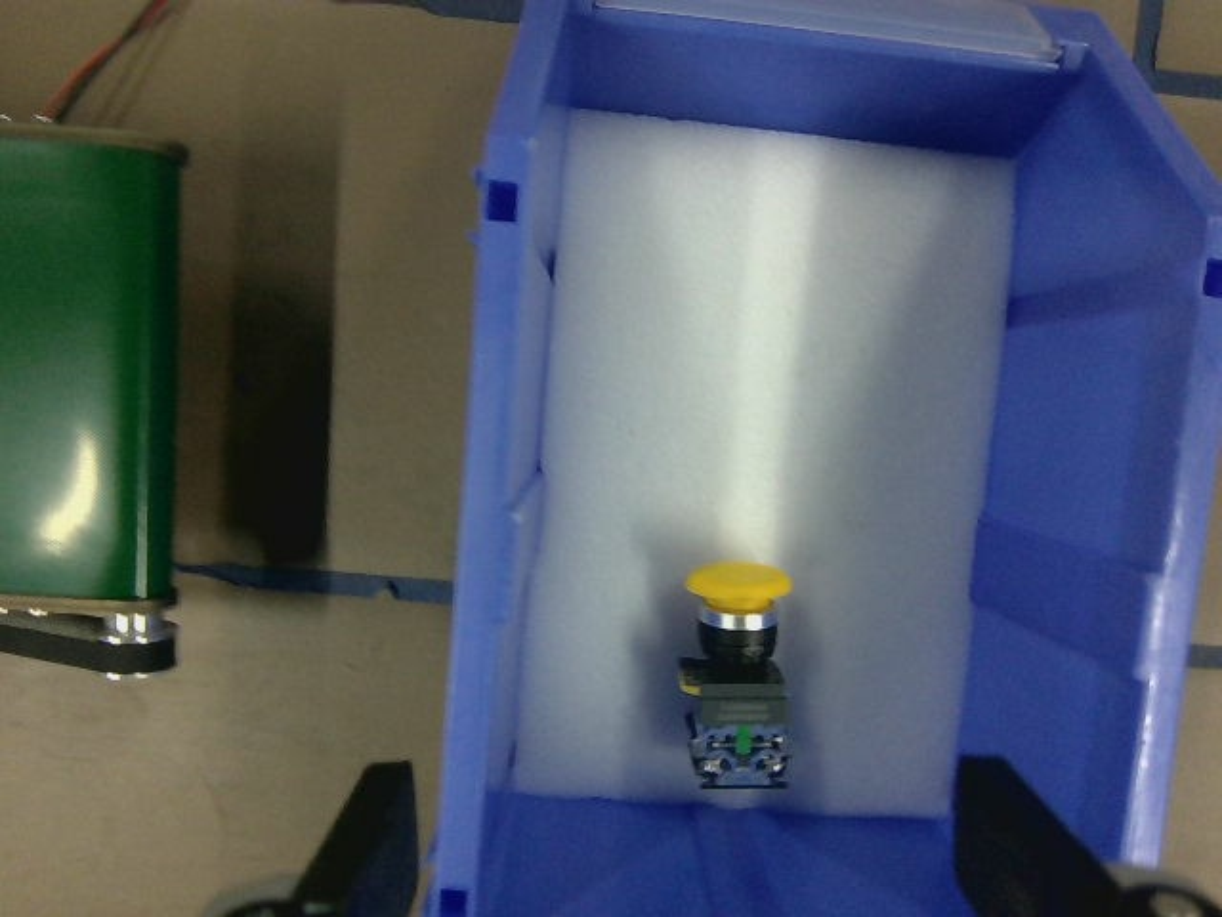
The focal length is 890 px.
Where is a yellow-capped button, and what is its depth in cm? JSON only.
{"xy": [732, 587], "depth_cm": 31.2}
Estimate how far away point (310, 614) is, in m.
0.377
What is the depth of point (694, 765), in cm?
35.1
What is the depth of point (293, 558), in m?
0.375
